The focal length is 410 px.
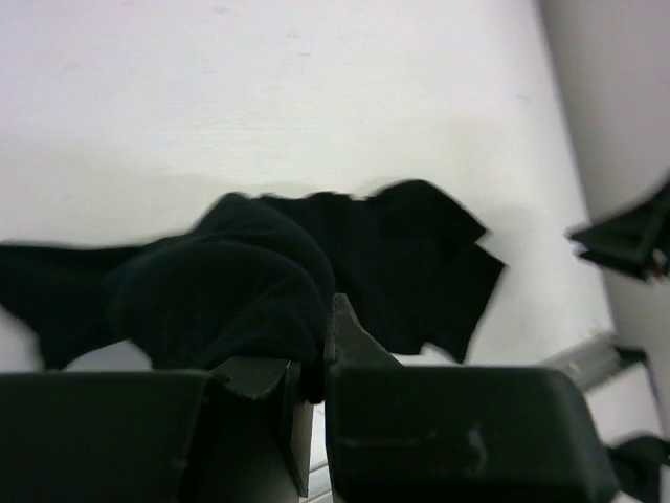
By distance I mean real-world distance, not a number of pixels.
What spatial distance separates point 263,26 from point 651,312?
0.819m

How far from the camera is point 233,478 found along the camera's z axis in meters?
0.054

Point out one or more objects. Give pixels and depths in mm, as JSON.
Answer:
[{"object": "cloth", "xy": [230, 283], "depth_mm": 174}]

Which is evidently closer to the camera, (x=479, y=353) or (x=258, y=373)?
(x=258, y=373)

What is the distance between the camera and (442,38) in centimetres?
63.4

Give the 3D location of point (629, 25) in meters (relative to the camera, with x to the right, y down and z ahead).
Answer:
(0.521, -0.413, 0.722)

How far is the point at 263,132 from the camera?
0.471m

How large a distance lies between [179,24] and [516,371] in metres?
0.521

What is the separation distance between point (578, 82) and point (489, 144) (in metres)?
0.337

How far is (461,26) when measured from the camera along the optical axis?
65.9 centimetres

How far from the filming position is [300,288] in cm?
16.5

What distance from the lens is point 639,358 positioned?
0.771 m

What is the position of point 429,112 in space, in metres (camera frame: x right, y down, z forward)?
(0.135, -0.212, 0.598)

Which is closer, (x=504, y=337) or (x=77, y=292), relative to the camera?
(x=77, y=292)

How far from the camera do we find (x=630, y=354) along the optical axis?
779 millimetres

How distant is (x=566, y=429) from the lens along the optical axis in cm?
3.0

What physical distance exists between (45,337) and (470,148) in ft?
1.924

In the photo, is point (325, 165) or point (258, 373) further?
point (325, 165)
